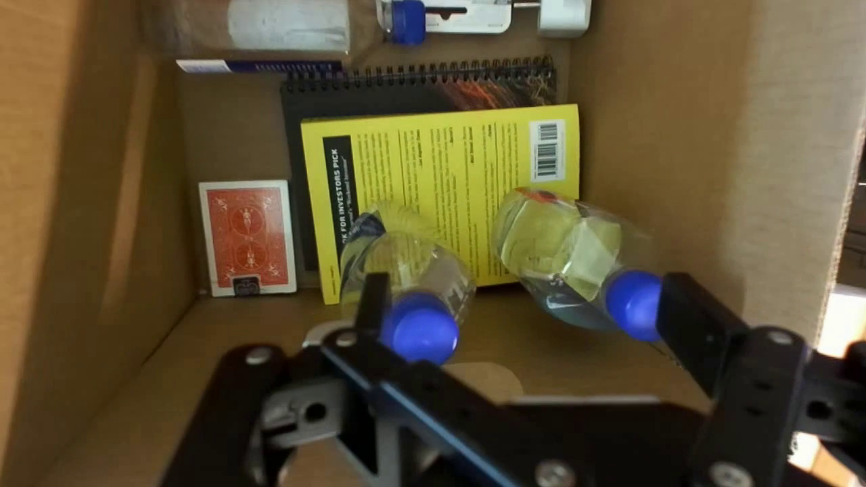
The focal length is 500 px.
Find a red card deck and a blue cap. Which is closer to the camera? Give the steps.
Red card deck: at (245, 205), depth ~ 38.0 cm
Blue cap: at (632, 296), depth ~ 22.7 cm
Compare the depths: 22.7 < 38.0
Closer: blue cap
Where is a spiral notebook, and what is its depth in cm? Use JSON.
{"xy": [509, 83], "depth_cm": 39.6}
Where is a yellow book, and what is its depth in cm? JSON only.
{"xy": [440, 163], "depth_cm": 37.2}
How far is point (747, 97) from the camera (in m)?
0.233
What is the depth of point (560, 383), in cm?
26.6
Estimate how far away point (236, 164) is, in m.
0.387
